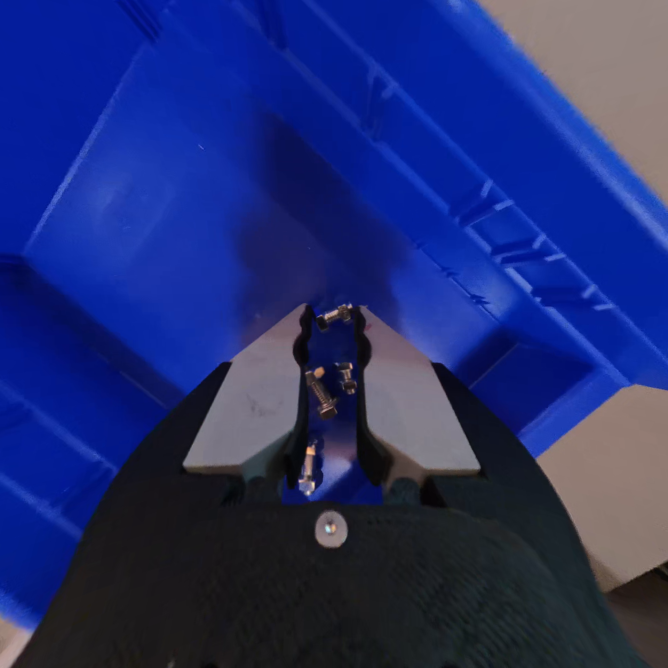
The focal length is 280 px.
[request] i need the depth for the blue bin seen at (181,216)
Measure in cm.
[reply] 16.3 centimetres
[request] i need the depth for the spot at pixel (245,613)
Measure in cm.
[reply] 4.1 centimetres
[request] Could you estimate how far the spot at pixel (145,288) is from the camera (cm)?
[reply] 17.2 centimetres
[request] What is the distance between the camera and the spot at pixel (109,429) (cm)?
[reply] 15.4 centimetres
